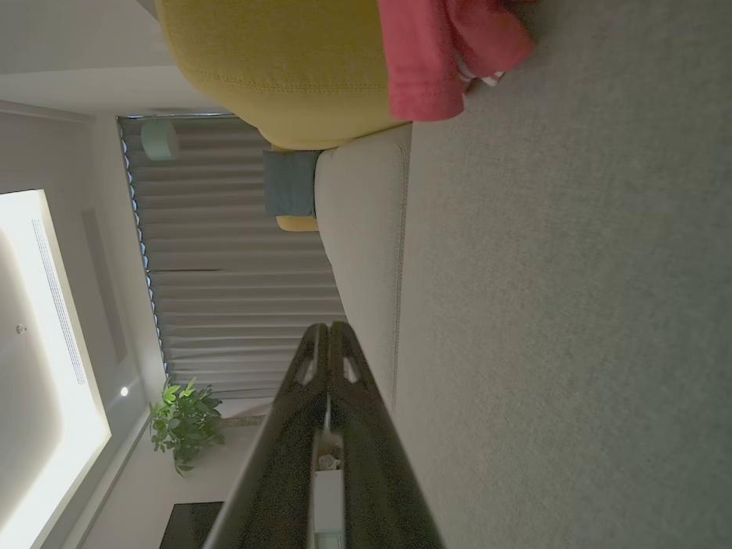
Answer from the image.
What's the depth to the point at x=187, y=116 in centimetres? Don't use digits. three hundred thirty-nine centimetres
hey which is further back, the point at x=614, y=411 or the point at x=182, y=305 the point at x=182, y=305
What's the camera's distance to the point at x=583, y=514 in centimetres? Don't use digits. sixteen centimetres
